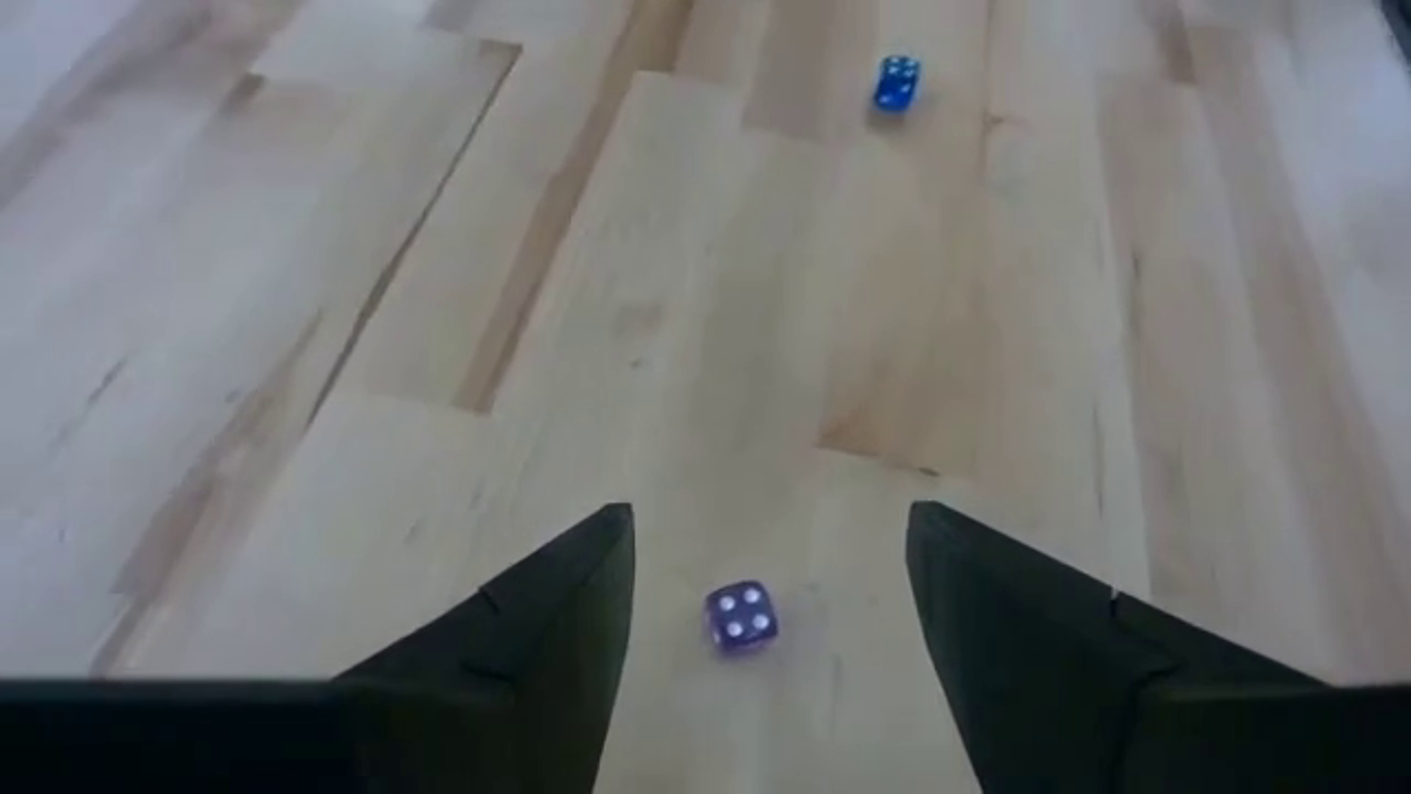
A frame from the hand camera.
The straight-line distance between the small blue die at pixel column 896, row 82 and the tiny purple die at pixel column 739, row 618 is 203 mm.
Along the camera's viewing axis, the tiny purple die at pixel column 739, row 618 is 159 mm out.
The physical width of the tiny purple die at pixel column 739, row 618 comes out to 14 mm.
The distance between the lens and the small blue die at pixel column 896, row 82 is 260 mm.
